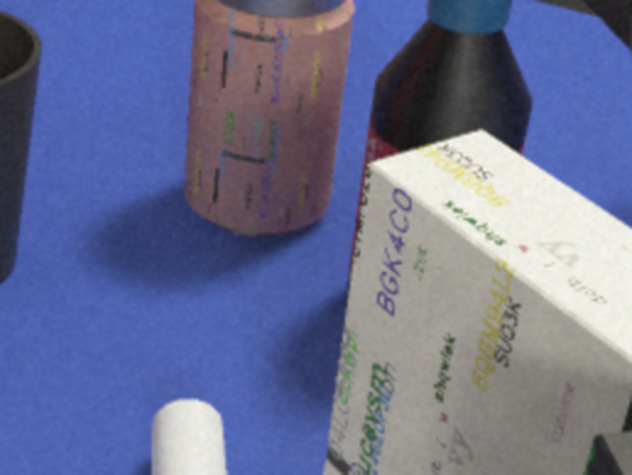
camera depth of the jar @ (268, 79)	57cm
camera-to-box @ (493, 434) distance	33cm
the jar @ (268, 79) to the box @ (493, 434) dist	27cm
measured depth of the surface at (549, 400)	31cm
